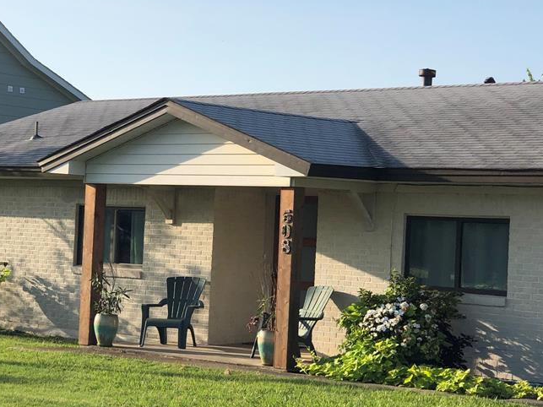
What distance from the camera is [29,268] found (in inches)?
739

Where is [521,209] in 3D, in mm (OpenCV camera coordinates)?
(3212, 79, 14260)

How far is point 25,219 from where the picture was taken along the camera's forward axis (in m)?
18.9

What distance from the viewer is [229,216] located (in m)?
17.2

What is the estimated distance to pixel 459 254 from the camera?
48.7 ft

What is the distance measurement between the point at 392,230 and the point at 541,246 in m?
2.15

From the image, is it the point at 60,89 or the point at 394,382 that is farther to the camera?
the point at 60,89

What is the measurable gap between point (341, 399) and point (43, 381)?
342cm

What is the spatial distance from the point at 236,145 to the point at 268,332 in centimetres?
252

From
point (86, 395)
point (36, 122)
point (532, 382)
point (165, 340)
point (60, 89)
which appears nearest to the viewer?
point (86, 395)

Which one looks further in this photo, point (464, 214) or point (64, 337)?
point (64, 337)

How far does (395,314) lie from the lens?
46.0 ft

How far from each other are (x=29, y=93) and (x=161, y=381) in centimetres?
2020

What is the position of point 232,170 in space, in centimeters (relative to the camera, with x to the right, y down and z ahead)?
(-52, -45, 1461)

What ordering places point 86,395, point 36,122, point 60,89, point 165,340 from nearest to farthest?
1. point 86,395
2. point 165,340
3. point 36,122
4. point 60,89

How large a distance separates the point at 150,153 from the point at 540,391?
6.22 meters

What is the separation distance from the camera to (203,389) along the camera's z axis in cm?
1215

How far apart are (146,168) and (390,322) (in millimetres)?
4139

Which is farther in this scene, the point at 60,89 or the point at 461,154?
the point at 60,89

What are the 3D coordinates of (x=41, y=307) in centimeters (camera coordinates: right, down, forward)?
(-394, 179, 1858)

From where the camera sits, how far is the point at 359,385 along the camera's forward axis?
42.8ft

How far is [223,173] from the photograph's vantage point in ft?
48.2

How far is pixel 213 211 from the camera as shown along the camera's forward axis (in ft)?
55.4
